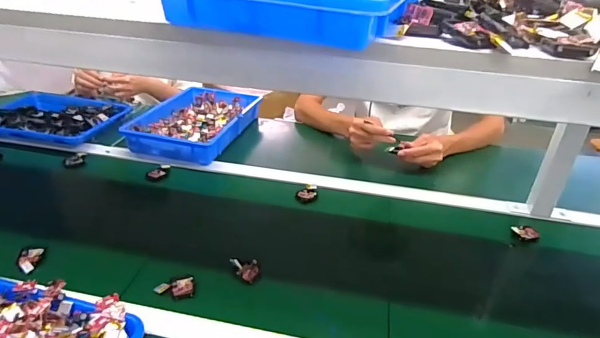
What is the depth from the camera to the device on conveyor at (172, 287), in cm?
65.3
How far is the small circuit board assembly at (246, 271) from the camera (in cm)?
68.1
